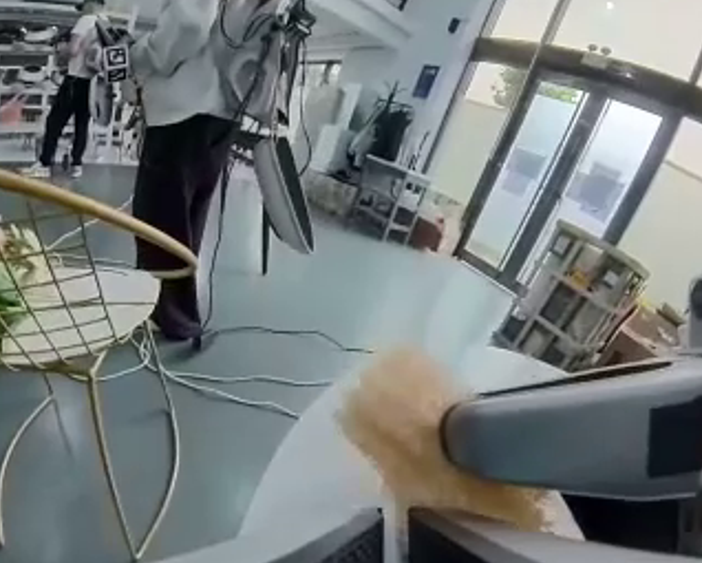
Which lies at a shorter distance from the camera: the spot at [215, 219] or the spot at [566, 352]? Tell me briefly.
The spot at [566, 352] is in front.
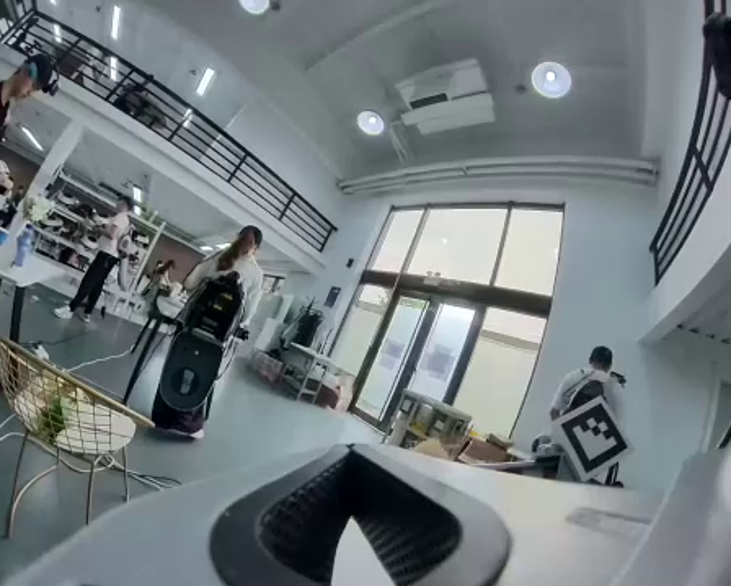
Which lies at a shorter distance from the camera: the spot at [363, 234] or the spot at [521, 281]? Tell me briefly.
The spot at [521, 281] is in front.
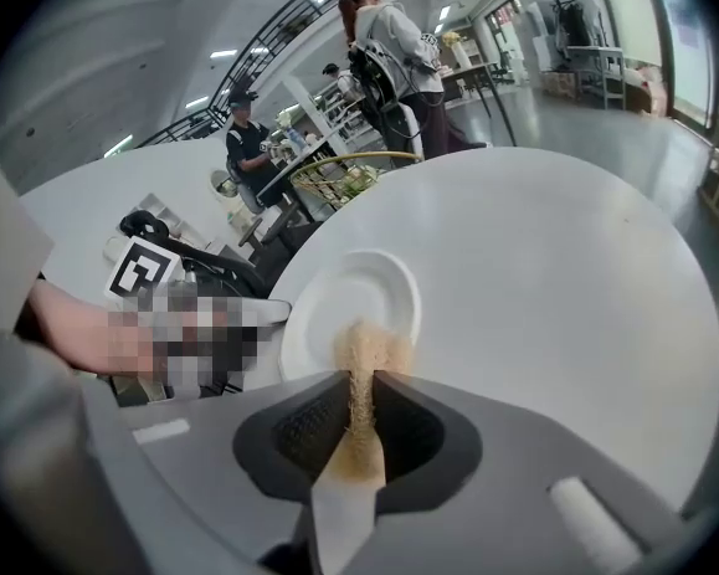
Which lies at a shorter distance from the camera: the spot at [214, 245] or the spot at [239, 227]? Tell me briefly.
The spot at [214, 245] is in front.
